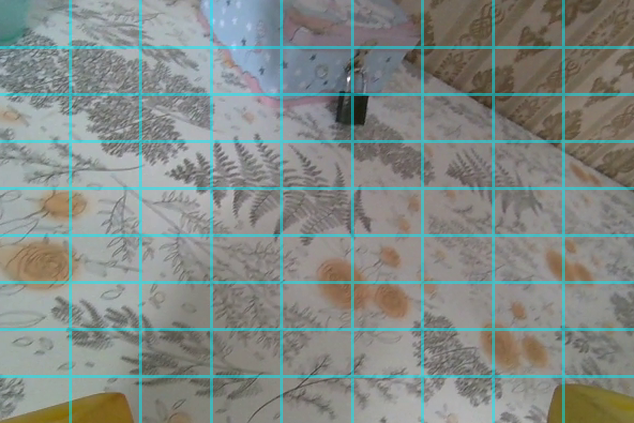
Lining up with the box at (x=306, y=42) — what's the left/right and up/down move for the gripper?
Left by 2.1 cm and up by 8.1 cm
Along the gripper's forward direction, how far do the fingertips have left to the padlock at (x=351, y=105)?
34.1 cm
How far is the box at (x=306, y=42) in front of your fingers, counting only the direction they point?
28.4 cm
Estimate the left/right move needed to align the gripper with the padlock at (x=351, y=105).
Right by 1.6 cm
